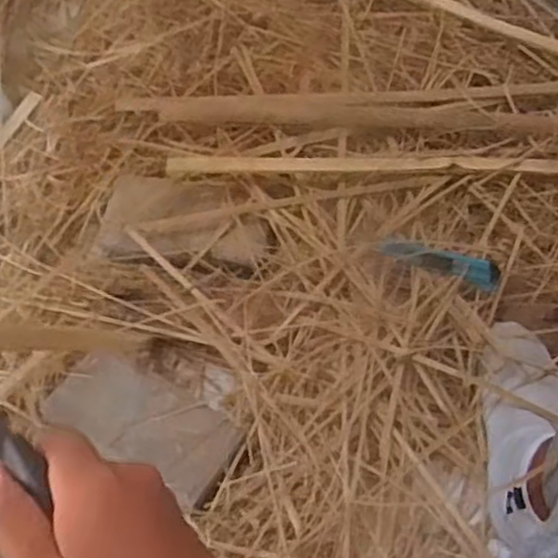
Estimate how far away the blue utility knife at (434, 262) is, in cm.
82.3
